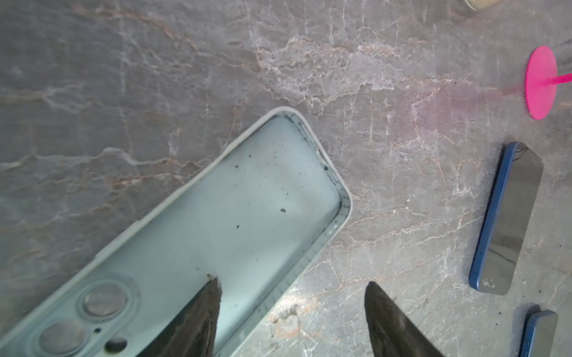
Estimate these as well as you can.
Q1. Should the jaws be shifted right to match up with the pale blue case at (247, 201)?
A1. No.

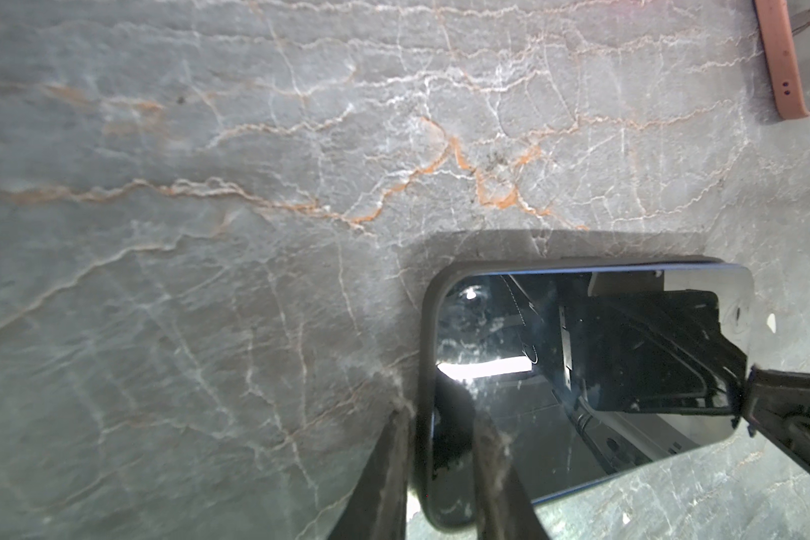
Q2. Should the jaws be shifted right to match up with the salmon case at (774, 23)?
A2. Yes.

